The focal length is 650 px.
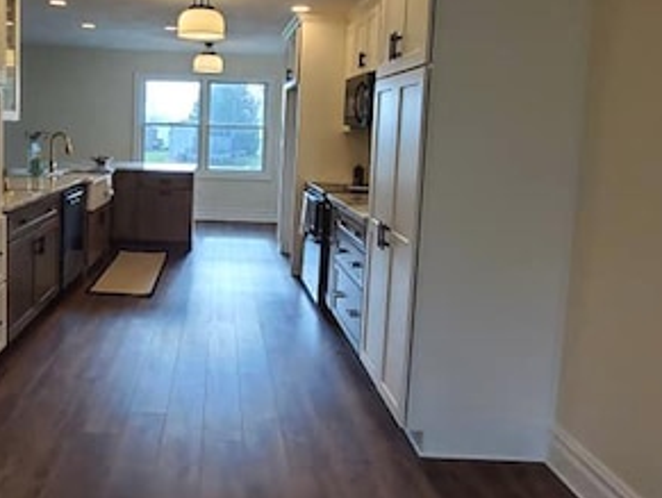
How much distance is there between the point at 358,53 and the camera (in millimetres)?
5520

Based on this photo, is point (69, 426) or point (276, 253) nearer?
point (69, 426)

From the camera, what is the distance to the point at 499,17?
2.66m

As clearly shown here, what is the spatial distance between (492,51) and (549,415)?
1.51 m

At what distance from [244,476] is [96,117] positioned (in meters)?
6.99

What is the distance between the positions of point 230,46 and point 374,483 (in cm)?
664

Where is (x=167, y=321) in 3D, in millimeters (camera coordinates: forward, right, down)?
(4436, -1142, 490)

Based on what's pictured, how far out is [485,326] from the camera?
2902mm

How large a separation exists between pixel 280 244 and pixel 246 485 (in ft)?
15.3

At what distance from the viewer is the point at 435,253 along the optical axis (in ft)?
9.21

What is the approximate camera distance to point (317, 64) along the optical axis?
19.5ft

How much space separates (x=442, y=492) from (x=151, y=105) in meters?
7.13

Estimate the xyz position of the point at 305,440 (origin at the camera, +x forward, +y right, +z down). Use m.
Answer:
(2.98, -0.14, 0.81)

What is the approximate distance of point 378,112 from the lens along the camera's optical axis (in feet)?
11.7

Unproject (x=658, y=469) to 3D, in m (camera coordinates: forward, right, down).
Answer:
(2.40, 0.99, 0.67)

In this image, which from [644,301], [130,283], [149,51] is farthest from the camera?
[149,51]

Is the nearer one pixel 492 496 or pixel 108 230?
pixel 492 496

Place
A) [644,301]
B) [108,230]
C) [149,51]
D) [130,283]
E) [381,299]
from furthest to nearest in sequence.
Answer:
[149,51], [108,230], [130,283], [381,299], [644,301]

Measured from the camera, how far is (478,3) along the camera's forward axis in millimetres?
2637

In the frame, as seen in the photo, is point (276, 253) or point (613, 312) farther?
point (276, 253)

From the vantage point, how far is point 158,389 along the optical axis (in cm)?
332

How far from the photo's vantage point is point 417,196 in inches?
110

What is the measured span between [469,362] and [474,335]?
117mm
